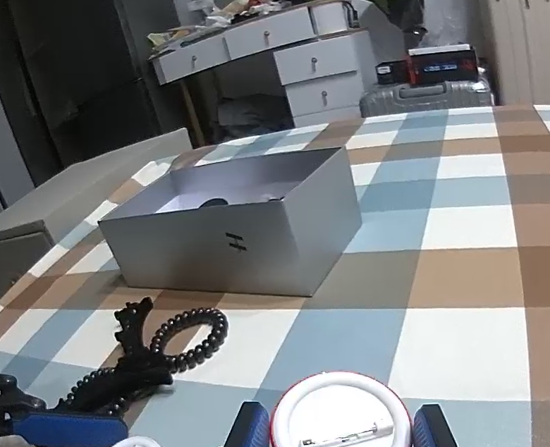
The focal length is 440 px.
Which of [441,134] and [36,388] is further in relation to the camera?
[441,134]

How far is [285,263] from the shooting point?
25.7cm

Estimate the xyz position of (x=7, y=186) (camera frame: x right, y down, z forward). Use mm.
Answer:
(-2032, -368, 2847)

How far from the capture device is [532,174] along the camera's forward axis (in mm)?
331

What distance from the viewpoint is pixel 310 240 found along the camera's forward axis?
0.859 ft

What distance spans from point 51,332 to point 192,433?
0.700 feet

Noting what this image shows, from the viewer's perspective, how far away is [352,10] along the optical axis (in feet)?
5.717

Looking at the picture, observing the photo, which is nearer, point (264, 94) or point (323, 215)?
point (323, 215)

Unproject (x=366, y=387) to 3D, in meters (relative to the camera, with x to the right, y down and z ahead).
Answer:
(0.027, 0.050, 0.123)

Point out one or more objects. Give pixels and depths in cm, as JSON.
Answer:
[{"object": "red-rimmed badge", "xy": [342, 437], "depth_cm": 11.1}]

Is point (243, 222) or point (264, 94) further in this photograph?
point (264, 94)

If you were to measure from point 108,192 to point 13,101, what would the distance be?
2.487 meters

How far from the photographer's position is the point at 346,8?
1.685 metres

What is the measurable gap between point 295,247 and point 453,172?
20.9 centimetres

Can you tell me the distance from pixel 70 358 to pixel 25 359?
0.063 meters

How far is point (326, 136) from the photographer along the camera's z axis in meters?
0.618

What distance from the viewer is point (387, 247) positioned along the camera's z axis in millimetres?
286

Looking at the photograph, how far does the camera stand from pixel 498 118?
50.8 cm
